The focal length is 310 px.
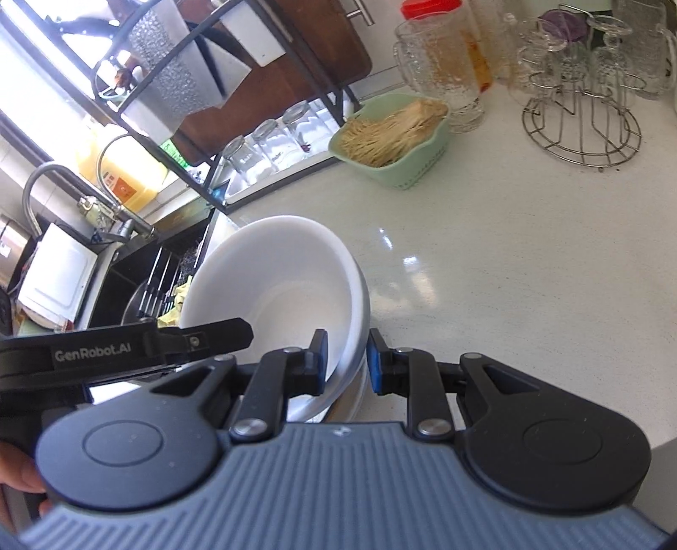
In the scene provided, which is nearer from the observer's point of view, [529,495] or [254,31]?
[529,495]

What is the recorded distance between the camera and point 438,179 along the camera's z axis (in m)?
0.358

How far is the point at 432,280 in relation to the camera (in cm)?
29.8

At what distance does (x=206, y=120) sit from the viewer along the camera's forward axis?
482mm

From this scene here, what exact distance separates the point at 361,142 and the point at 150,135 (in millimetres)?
338

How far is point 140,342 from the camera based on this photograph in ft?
0.360

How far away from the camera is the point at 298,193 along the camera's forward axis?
18.86 inches

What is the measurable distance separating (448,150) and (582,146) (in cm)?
17.6

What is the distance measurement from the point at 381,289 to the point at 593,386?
227mm

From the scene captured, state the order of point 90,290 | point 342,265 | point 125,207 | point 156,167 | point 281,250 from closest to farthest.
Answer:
1. point 342,265
2. point 281,250
3. point 125,207
4. point 156,167
5. point 90,290

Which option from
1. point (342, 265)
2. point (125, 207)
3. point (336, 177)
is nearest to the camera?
point (342, 265)

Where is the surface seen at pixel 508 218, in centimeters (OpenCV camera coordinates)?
(16.9, -4.2, 28.6)

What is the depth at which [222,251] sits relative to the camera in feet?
0.577

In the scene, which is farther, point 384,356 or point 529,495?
point 384,356

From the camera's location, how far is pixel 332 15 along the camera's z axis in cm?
35.2

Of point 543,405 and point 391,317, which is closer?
point 543,405

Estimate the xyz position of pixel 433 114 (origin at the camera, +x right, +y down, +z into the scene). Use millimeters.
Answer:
(97, -156, 301)

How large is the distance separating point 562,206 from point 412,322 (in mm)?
197

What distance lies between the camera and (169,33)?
0.906 feet

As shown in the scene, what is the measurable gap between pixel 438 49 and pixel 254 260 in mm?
332

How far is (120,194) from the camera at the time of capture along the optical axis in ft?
2.387

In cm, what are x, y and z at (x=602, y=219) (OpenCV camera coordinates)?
(25.6, -4.0, 22.9)

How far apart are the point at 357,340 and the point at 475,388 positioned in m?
0.058
